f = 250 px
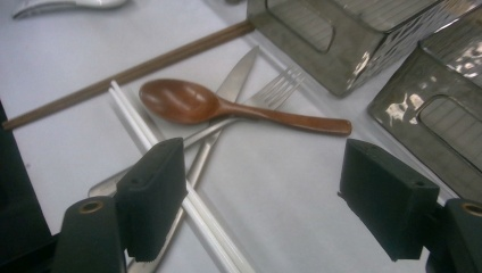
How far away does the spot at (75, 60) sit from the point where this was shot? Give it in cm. 24.2
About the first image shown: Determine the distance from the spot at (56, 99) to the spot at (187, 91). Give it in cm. 11.9
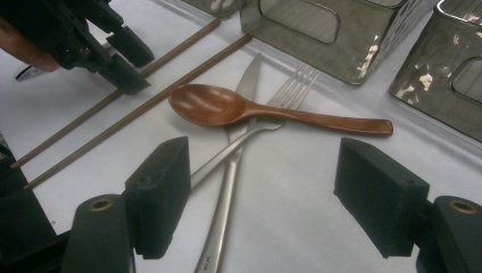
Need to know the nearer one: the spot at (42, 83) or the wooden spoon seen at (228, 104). wooden spoon seen at (228, 104)
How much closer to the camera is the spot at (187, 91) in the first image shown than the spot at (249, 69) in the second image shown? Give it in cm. 3.7
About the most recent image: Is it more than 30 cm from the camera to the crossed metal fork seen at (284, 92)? No
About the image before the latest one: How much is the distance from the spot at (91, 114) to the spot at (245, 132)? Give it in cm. 13.4
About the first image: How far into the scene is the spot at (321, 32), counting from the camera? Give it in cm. 21.4
